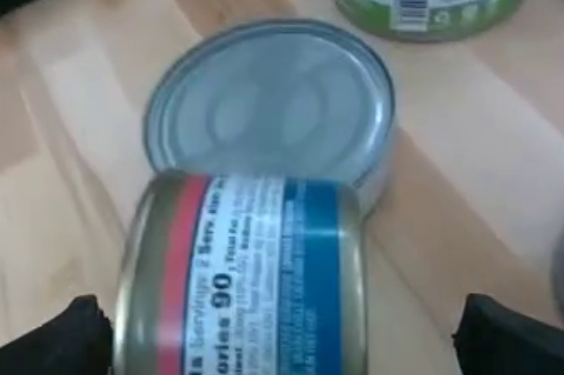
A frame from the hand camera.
<question>Along the direction of approach, how far does the flat silver-topped tin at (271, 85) lie ahead of the tips?
Options: 14.1 cm | 9.8 cm</question>
<answer>9.8 cm</answer>
<question>Teleop question: on the wrist feed, do I drive up or down to aim at the flat silver-topped tin?
Options: up | down</question>
<answer>up</answer>
